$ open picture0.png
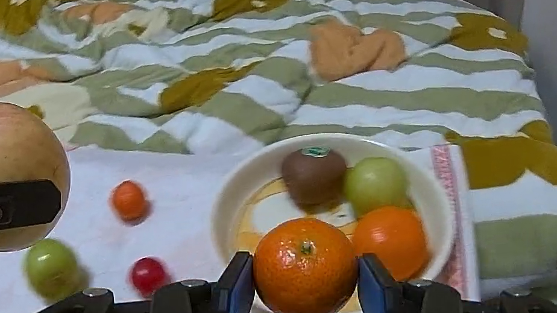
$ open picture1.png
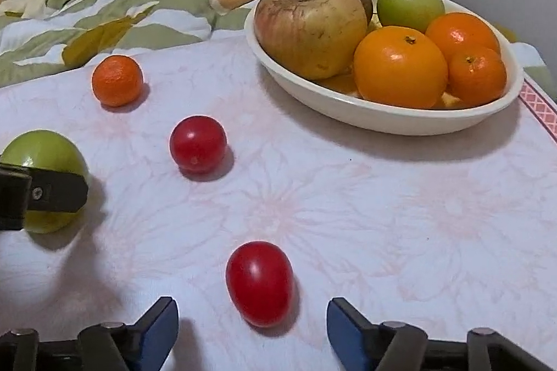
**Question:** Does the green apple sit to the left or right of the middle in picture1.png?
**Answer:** Right.

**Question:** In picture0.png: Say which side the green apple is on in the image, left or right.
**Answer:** Left.

